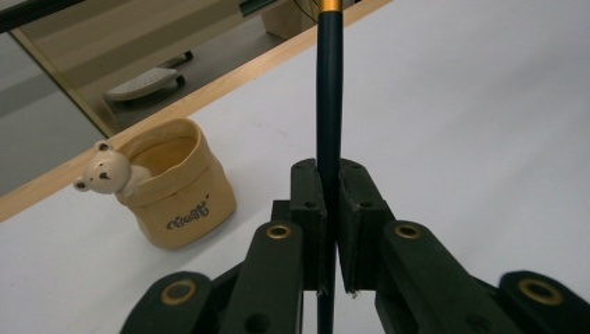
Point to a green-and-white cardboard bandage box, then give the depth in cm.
green-and-white cardboard bandage box not visible
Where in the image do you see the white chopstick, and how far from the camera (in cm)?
no white chopstick in view
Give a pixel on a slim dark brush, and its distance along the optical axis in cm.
x=330, y=105, 8.4 centimetres
